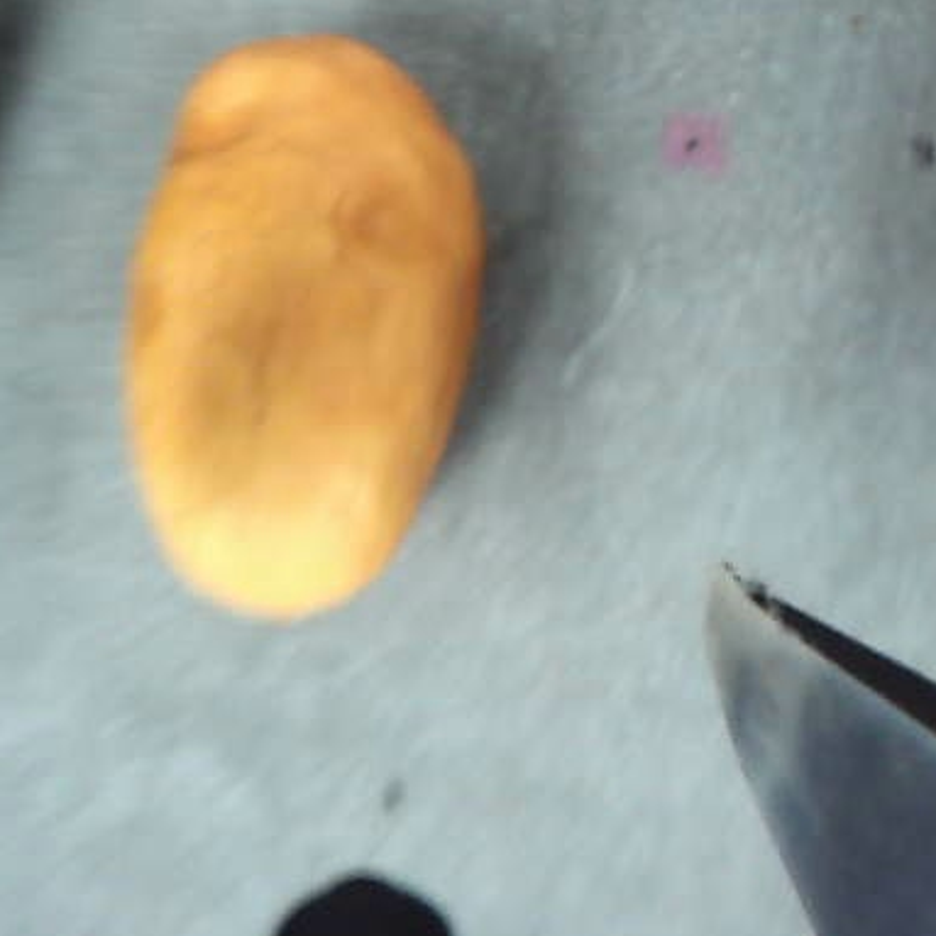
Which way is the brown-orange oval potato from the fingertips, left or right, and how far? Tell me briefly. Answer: Close to 0.006 m left.
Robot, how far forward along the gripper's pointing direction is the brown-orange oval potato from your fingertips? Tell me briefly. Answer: Looks like 0.043 m.
